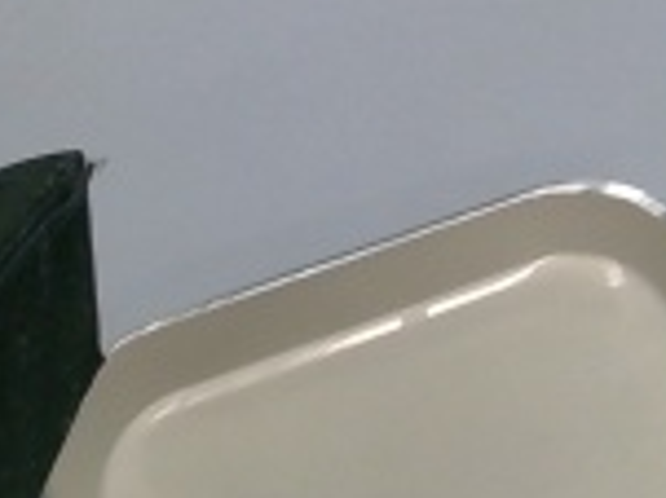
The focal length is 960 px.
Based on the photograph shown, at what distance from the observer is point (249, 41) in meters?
0.303

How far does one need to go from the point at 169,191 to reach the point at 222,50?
60mm

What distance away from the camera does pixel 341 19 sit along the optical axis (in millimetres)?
306

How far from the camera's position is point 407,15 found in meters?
0.303

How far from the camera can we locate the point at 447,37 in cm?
29.5

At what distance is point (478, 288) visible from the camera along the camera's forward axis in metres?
0.232

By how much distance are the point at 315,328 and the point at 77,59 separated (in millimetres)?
138

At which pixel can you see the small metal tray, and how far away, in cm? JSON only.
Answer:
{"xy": [452, 486], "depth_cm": 20.4}

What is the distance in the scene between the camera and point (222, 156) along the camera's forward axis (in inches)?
10.72

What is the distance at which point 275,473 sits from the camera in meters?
0.210

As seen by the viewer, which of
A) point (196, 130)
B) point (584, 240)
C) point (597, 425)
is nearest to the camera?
point (597, 425)

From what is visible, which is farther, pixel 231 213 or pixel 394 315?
pixel 231 213

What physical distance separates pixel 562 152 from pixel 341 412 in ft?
0.315

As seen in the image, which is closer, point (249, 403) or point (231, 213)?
point (249, 403)

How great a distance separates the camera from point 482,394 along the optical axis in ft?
0.709

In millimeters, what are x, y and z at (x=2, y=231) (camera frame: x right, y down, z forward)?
(-28, -2, 81)

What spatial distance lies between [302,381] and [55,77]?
0.465ft

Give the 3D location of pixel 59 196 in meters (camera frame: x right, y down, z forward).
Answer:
(-0.026, -0.005, 0.090)
